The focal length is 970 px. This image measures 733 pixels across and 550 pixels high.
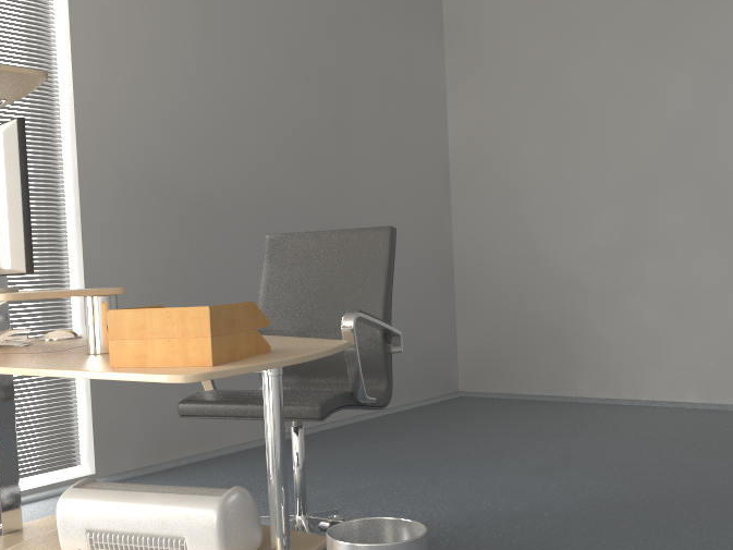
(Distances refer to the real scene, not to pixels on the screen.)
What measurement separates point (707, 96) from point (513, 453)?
2494 mm

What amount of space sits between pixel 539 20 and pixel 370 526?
4851mm

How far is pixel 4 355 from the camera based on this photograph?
238 cm

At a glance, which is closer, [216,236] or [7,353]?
[7,353]

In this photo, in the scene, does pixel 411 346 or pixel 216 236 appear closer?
pixel 216 236

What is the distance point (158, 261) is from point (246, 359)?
2736 millimetres

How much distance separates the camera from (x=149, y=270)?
178 inches

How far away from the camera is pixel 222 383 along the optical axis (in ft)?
16.0

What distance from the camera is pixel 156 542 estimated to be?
206 cm

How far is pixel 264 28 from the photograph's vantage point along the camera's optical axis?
17.2ft

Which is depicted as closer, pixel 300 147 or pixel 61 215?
pixel 61 215

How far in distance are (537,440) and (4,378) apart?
2833 mm

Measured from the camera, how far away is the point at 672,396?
583 centimetres

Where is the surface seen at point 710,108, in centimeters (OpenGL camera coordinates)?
(196, 95, -566)

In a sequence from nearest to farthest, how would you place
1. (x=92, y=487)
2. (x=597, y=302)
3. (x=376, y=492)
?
(x=92, y=487), (x=376, y=492), (x=597, y=302)

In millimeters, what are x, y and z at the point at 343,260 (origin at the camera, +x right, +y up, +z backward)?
(-79, 48, -3284)

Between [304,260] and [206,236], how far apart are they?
1.61 meters

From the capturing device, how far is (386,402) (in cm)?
314

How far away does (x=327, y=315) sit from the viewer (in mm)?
3236

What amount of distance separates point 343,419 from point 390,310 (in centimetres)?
256

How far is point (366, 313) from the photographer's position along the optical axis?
290cm

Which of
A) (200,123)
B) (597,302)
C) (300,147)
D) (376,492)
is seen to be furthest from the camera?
(597,302)

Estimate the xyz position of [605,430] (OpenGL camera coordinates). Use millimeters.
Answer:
(1247, -817, -5103)
